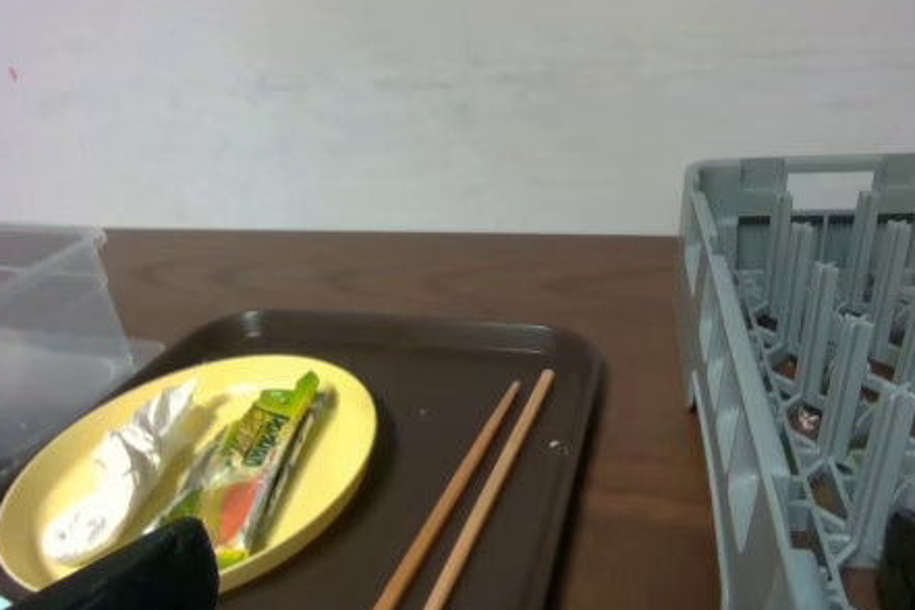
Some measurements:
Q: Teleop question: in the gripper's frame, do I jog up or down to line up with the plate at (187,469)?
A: Down
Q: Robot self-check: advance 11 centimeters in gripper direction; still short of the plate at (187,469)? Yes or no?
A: Yes
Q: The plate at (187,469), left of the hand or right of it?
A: Left
